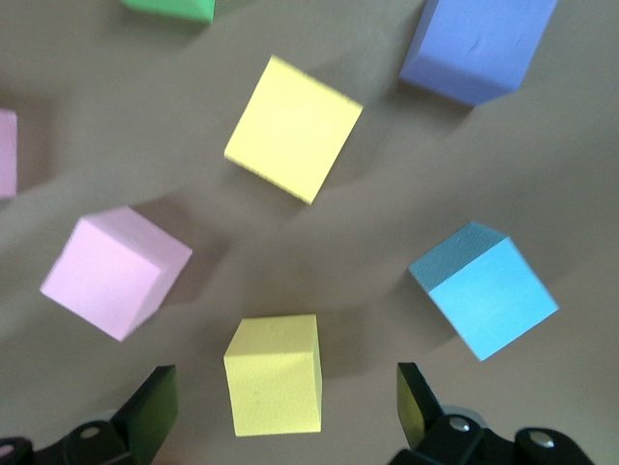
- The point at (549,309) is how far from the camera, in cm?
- 23.5 cm
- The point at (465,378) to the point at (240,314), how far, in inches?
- 7.7 in
